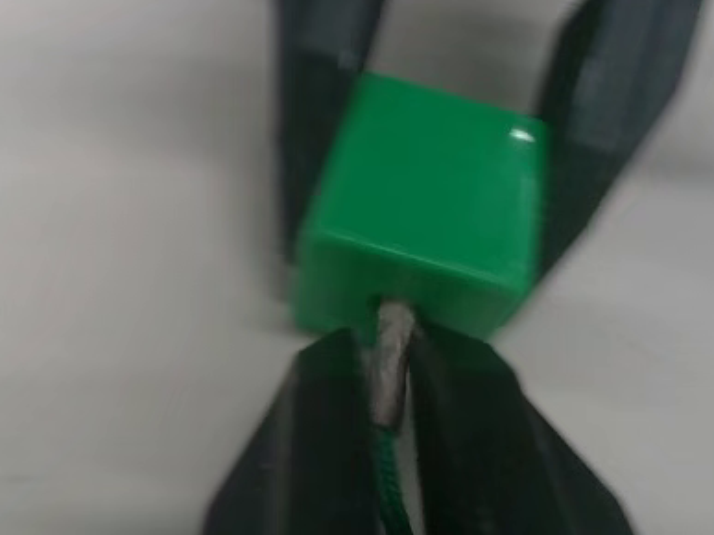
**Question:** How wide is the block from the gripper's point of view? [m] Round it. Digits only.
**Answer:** 0.03

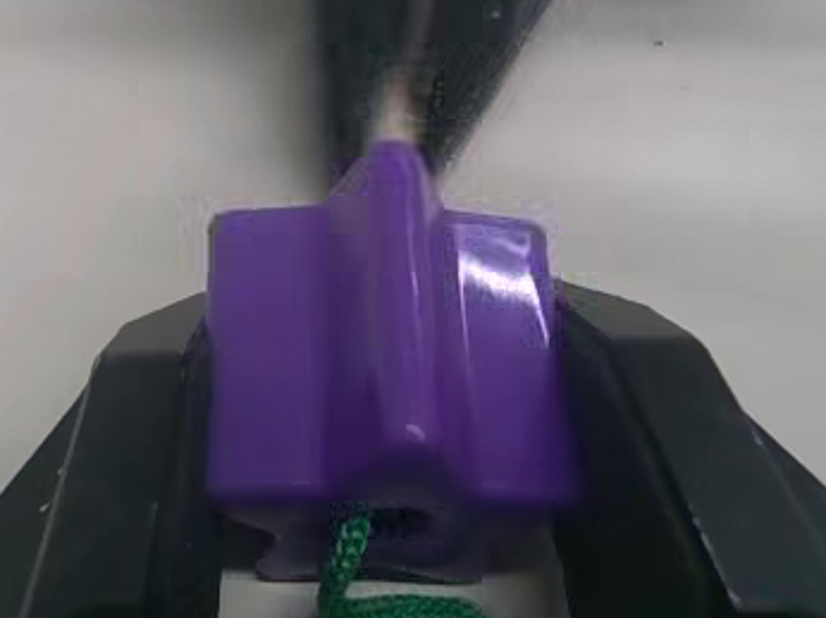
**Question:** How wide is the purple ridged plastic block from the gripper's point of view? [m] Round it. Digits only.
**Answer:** 0.03

